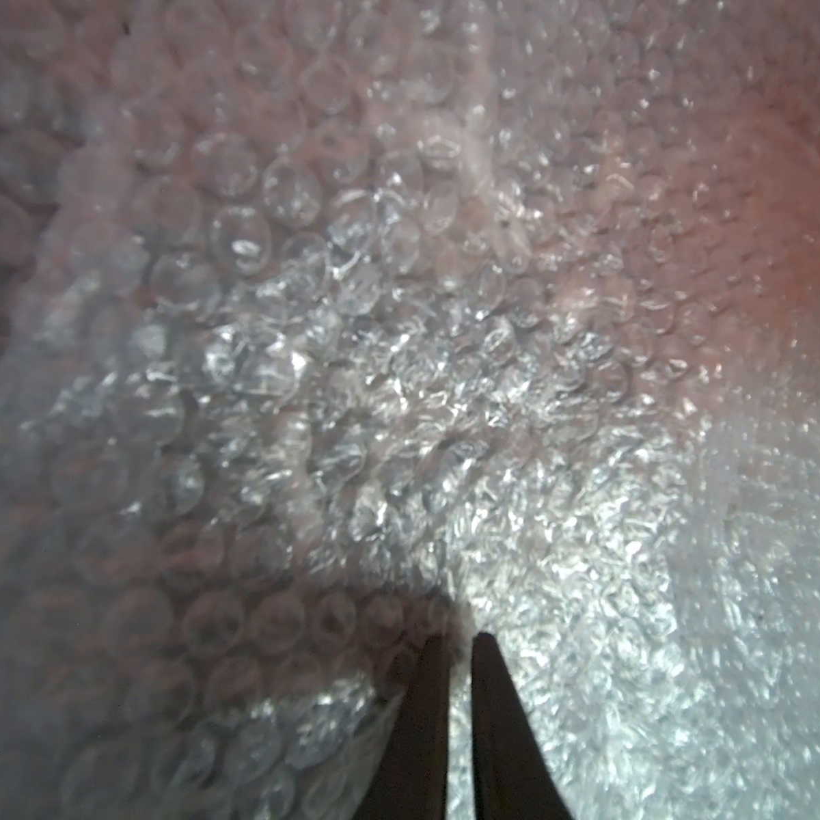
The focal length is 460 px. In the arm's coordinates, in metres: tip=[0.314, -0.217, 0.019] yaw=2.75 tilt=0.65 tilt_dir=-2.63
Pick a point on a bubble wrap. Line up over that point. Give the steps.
Bubble wrap: at (338, 331)
Spot straight below the gripper: (451, 650)
Gap right in the picture ≈ -0.024 m
Gap up in the picture ≈ 0.063 m
Picture right, in the arm's axes = (cos(yaw), sin(yaw)) = (cos(2.75), sin(2.75)) = (-0.924, 0.382)
Picture up, in the arm's axes = (-sin(yaw), cos(yaw)) = (-0.382, -0.924)
Move = gap right · picture right + gap up · picture up = -0.024 · (-0.924, 0.382) + 0.063 · (-0.382, -0.924) = (-0.002, -0.067) m
New position = tip + move = (0.314, -0.217) + (-0.002, -0.067) = (0.312, -0.284) m
Length of the move = √((-0.002)² + (-0.067)²) = 0.067 m
Lined up to begin with (within 0.02 m)? 0.067 ≥ 0.02, so no
